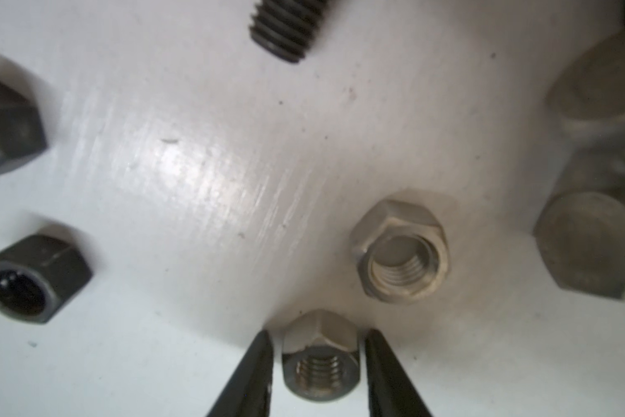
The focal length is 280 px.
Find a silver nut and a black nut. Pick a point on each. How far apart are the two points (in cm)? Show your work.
Silver nut: at (322, 336), depth: about 8.3 cm
Black nut: at (32, 278), depth: about 7.4 cm
Offset in the image plane: about 8.0 cm
Depth offset = 8.3 - 7.4 = 0.9 cm
Total distance = sqrt(offset in the image plane^2 + depth offset^2) = sqrt(8.0^2 + 0.9^2) = 8.1 cm
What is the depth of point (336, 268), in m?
0.089
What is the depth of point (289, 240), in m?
0.087
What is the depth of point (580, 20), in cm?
6.6
